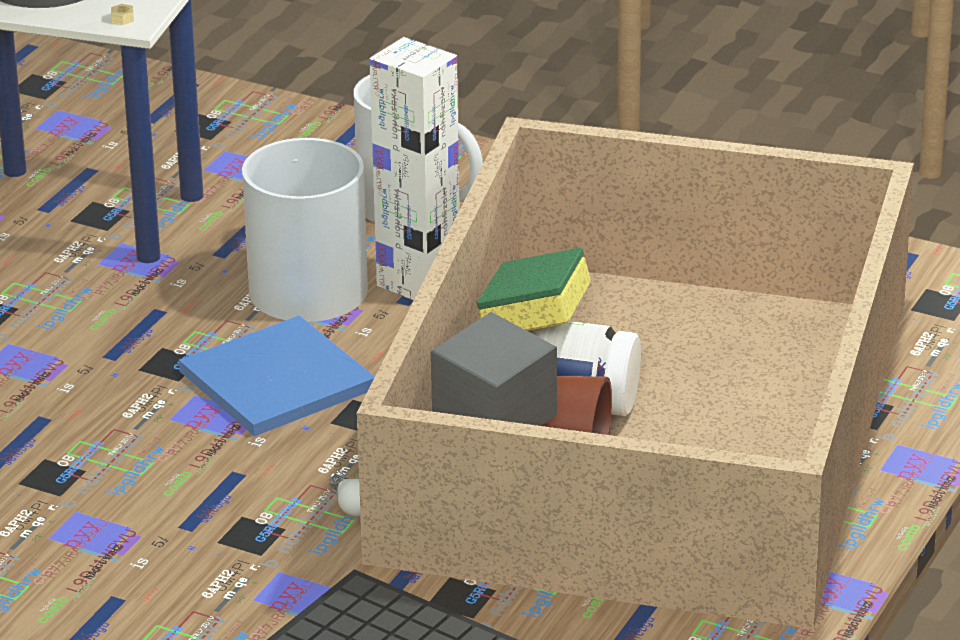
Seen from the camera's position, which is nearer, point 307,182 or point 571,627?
point 571,627

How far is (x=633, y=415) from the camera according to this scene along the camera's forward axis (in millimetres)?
2381

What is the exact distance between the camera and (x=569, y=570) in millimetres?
2203

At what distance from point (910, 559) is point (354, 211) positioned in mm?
498

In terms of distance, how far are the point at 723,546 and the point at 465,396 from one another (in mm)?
203

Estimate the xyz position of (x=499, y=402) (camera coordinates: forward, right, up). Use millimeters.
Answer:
(2217, 13, -54)

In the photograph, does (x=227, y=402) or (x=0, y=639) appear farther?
(x=227, y=402)

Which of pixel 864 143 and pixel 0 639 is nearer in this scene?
pixel 0 639

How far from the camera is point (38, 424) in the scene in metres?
2.386

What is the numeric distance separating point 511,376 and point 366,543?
0.479ft

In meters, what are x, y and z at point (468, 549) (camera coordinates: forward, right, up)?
(2.214, -0.007, -0.149)

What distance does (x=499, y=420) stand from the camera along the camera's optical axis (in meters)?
2.226

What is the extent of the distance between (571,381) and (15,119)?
0.588m

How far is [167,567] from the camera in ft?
7.356

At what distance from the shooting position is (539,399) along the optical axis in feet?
7.388

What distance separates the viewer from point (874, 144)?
14.255 feet

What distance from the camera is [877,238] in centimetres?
235.3

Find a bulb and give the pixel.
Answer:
(347, 493)

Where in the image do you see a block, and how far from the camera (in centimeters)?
(495,374), 221.7 centimeters
